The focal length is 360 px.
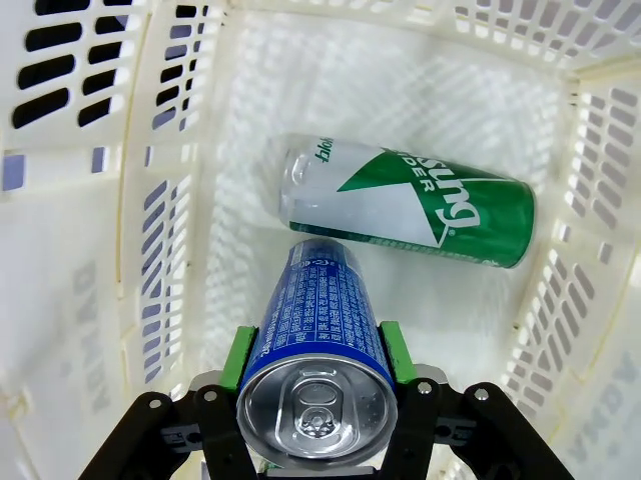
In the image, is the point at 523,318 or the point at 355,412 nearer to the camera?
the point at 355,412

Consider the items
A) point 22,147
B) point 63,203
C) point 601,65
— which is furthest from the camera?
point 601,65

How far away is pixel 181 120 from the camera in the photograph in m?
0.179

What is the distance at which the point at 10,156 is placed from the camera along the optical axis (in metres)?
0.071

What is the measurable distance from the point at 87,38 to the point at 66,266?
0.261ft

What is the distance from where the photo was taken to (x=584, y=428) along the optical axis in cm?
12.9

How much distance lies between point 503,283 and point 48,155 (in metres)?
0.257

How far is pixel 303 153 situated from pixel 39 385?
6.09 inches

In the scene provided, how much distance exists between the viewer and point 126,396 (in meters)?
0.163

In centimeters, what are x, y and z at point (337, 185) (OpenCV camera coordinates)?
(0.8, -2.9, 17.2)

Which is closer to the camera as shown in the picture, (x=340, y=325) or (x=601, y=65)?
(x=340, y=325)

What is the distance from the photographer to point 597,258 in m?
0.155

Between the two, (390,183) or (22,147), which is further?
(390,183)

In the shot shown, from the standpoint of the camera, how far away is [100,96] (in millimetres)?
107

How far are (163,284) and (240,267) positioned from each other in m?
0.056

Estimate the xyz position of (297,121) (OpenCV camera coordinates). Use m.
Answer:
(-0.013, -0.076, 0.212)

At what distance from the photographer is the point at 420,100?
203 millimetres

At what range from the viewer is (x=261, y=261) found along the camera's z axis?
0.780 ft

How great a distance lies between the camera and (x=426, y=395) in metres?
0.098

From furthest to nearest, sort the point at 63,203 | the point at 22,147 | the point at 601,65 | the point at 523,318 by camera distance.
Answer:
the point at 523,318 > the point at 601,65 > the point at 63,203 > the point at 22,147

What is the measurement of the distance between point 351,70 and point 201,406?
0.636 ft

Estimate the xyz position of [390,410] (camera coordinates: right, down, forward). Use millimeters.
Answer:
(22, 52, 106)

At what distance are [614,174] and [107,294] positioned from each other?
0.256 metres
